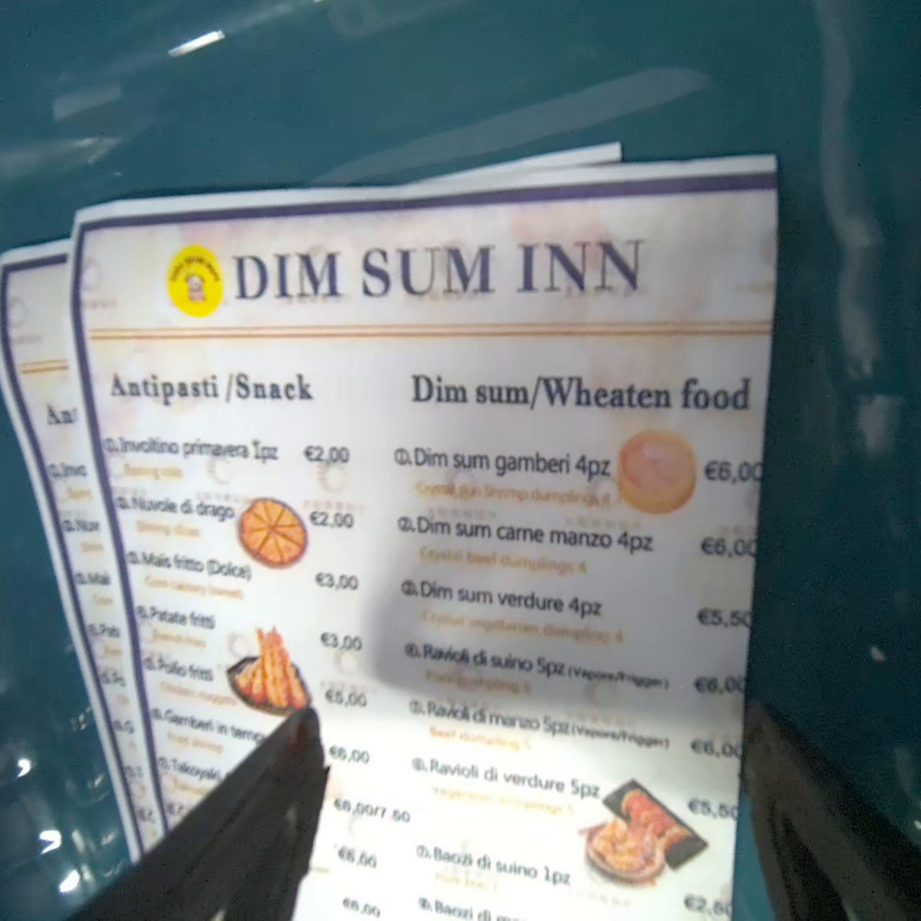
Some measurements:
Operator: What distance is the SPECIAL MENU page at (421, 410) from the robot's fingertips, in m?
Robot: The fingertips are 0.061 m from the SPECIAL MENU page at (421, 410).
